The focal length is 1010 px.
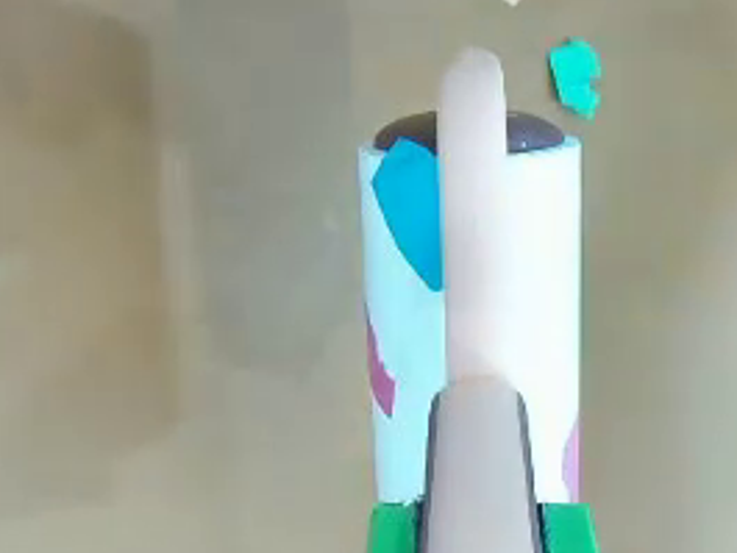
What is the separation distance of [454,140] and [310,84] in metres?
0.113

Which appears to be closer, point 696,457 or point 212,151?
point 212,151

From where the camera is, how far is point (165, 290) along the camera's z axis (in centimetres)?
26.0

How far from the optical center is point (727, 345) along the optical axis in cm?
45.8

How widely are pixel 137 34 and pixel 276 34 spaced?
0.042m

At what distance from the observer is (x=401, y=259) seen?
0.623 ft

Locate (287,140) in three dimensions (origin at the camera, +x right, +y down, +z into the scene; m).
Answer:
(-0.023, -0.037, 0.276)

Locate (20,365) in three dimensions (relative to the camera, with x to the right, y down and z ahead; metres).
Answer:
(-0.085, 0.021, 0.237)

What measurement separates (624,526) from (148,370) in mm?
252

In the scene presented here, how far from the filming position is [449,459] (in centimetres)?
15.1

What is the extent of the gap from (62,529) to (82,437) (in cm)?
2.5

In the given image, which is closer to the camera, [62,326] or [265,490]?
[62,326]

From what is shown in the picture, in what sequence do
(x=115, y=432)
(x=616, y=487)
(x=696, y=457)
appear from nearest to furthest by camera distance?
(x=115, y=432) < (x=616, y=487) < (x=696, y=457)

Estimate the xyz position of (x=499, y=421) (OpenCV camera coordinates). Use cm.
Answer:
(2.1, 2.3, 15.8)

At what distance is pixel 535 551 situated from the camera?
0.130 m

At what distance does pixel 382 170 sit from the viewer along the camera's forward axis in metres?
0.191

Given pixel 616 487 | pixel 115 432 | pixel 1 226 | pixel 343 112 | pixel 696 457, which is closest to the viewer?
pixel 1 226

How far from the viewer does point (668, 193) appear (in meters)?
0.400

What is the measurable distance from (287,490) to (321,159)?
99 millimetres

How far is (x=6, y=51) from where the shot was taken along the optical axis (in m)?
0.221

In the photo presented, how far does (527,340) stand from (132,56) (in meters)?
0.125

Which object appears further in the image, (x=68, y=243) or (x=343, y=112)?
(x=343, y=112)

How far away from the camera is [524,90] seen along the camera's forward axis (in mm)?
332
